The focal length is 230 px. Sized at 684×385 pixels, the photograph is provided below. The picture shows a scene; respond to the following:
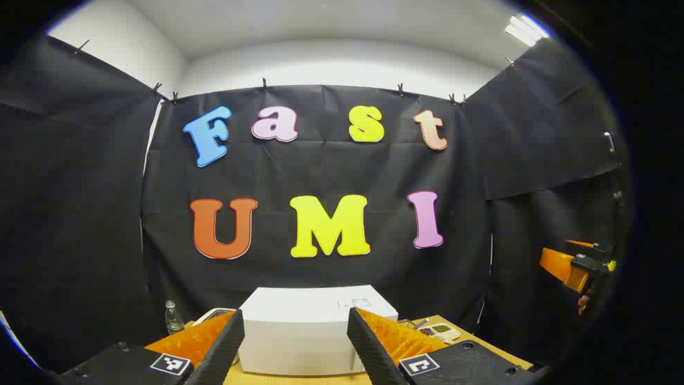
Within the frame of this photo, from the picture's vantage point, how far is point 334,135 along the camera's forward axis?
1038mm

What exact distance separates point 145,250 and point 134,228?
125 mm

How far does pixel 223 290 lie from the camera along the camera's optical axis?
74.4cm

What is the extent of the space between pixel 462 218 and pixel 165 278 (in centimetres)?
143.3

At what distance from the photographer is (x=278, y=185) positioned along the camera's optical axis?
0.932m

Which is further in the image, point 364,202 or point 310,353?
point 364,202

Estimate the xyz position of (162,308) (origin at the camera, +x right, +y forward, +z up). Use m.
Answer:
(-0.802, 0.634, -0.598)

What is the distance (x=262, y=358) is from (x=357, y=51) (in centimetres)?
212.3

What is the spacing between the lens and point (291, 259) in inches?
33.96

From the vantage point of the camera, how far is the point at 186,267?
716 millimetres

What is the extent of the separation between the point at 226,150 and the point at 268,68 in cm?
104.2

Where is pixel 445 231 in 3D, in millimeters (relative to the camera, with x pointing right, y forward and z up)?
(505, 978, -198)

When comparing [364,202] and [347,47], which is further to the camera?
[347,47]

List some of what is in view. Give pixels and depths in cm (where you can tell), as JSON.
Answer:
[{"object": "white microwave oven", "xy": [304, 339], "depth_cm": 39.9}, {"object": "clear bottle", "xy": [173, 316]}]

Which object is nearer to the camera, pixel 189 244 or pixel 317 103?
pixel 189 244

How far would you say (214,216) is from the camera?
0.824 m

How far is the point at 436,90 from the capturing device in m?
1.291

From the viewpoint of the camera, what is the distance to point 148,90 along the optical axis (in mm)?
715
